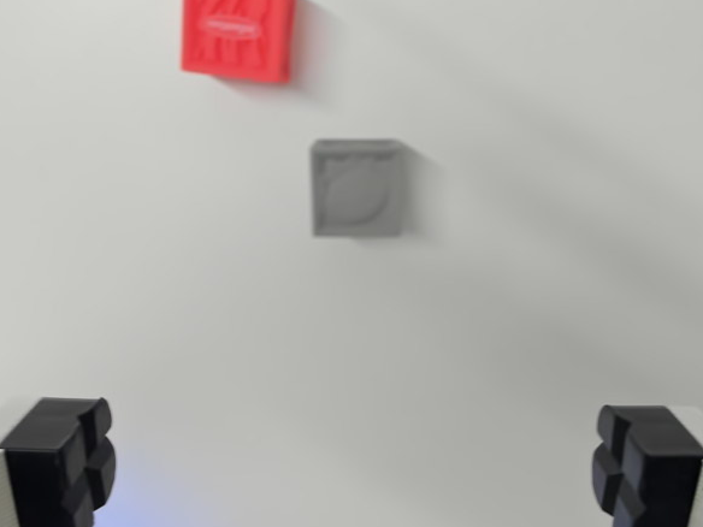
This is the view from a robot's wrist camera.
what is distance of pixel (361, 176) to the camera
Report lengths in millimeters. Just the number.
356
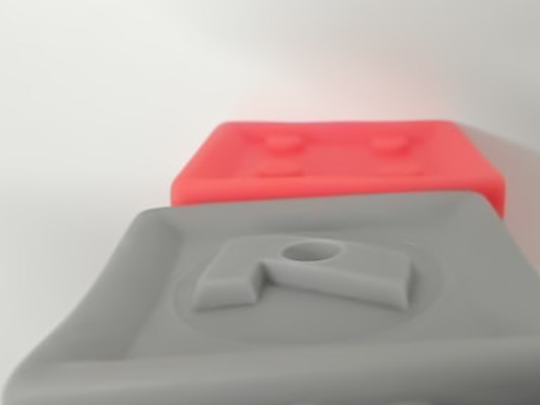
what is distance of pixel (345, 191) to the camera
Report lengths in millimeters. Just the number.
113
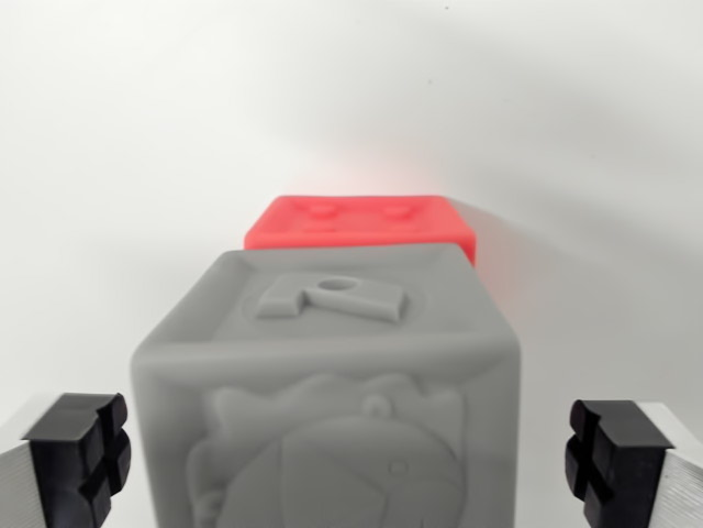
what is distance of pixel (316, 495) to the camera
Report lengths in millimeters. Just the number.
84
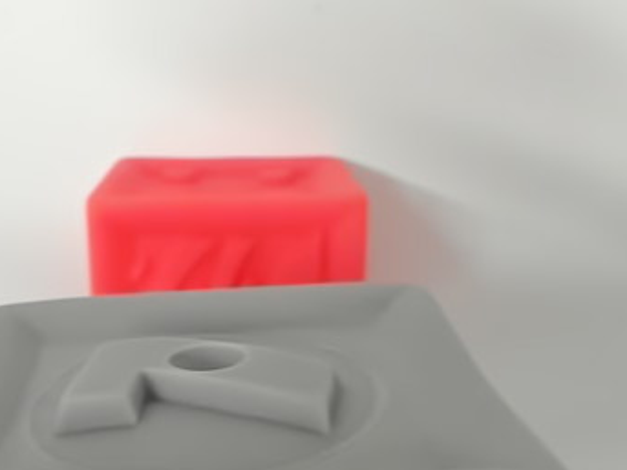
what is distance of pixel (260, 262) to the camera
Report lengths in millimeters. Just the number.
181
